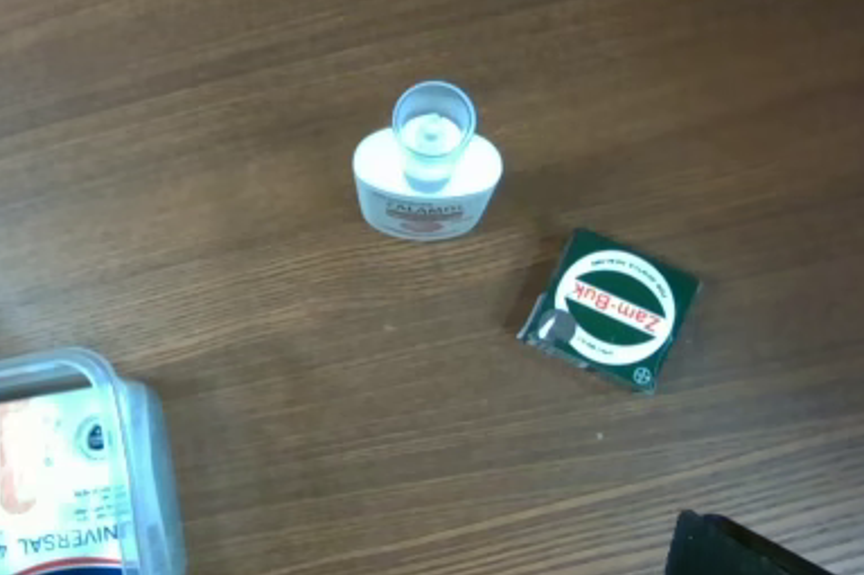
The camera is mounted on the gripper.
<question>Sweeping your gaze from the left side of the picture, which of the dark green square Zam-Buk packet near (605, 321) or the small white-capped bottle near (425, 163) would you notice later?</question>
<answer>The dark green square Zam-Buk packet</answer>
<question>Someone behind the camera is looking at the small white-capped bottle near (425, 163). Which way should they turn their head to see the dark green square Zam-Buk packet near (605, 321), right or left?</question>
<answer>Right</answer>
